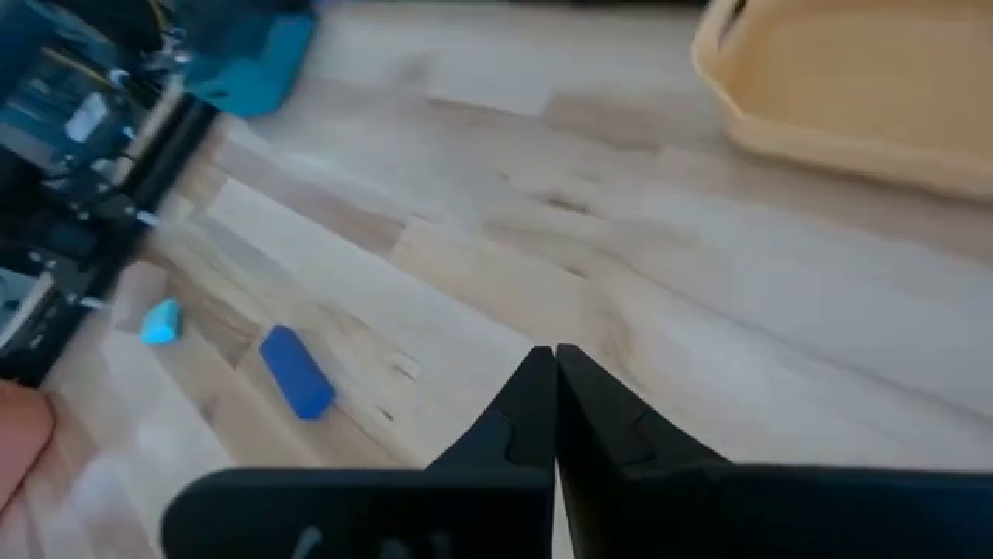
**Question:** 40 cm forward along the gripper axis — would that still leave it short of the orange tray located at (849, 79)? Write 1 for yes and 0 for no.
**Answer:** 0

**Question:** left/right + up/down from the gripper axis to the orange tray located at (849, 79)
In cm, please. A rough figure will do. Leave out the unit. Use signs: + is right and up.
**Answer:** [16, 6]

